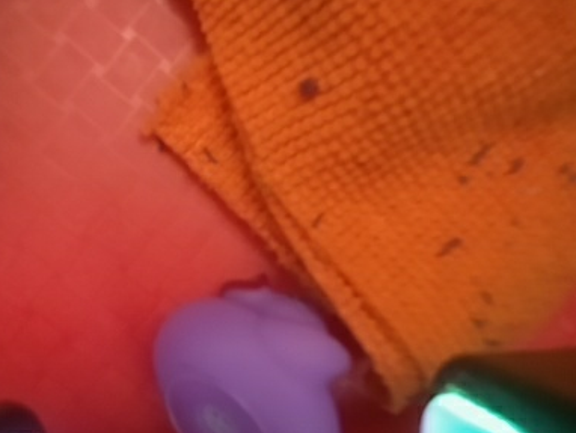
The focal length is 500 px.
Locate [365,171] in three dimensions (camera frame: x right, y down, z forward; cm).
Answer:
(1.2, -0.7, 7.9)

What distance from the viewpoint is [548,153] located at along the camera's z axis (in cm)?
8.3

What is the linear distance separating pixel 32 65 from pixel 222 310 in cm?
5.3

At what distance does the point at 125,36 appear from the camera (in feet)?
0.28

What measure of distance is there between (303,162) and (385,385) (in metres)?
0.04

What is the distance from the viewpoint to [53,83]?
0.273ft

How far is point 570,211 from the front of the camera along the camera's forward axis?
0.09m

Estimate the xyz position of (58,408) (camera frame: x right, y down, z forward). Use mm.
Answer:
(-41, 34, 83)

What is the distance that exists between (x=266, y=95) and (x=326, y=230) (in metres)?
0.02

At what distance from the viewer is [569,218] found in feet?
0.28

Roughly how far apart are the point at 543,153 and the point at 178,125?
0.06 m

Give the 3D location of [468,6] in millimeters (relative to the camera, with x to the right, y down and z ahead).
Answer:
(25, -29, 72)

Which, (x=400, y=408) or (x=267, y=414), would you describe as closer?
(x=267, y=414)

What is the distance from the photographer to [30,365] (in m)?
0.08

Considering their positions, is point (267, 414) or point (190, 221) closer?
point (267, 414)

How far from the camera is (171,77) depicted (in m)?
0.09

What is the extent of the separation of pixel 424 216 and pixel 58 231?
6.2 centimetres

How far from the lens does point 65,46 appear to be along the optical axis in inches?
3.29

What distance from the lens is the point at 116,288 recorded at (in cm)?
8.7

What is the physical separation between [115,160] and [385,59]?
0.157ft
